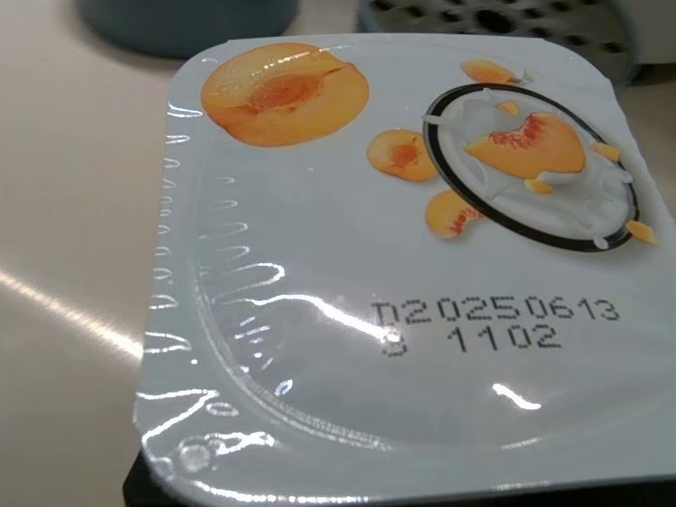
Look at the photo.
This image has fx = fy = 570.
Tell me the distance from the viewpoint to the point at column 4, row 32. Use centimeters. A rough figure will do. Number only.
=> 28
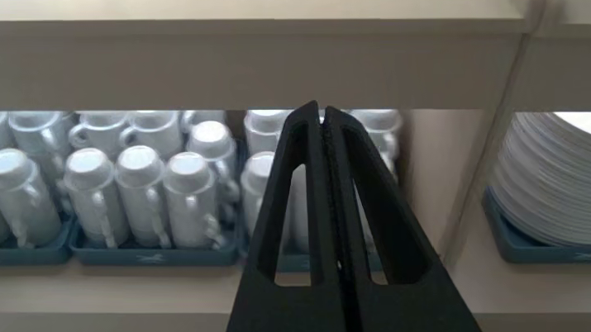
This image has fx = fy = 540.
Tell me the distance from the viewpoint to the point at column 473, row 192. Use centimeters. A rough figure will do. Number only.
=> 63
